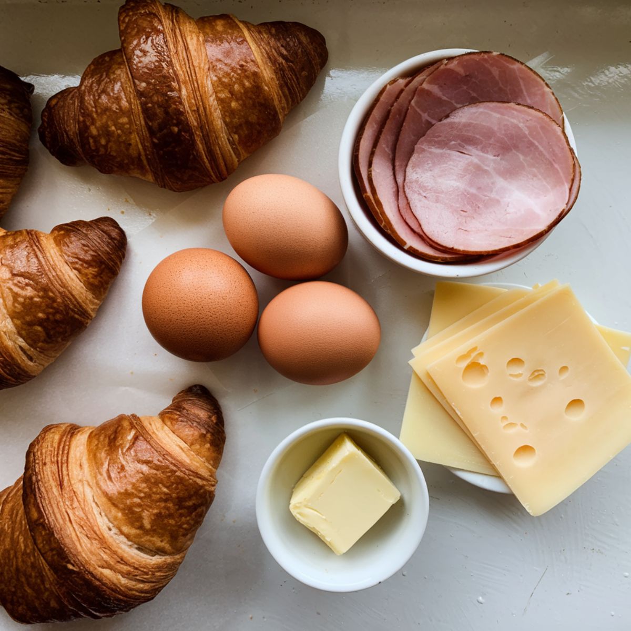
The range from the camera to the speckled brown egg at (285, 227) is 40 cm.
The range from the camera to the pink ham at (389, 185) is 42 cm.
The range from the camera to the block of butter at (342, 495) is 41 cm.
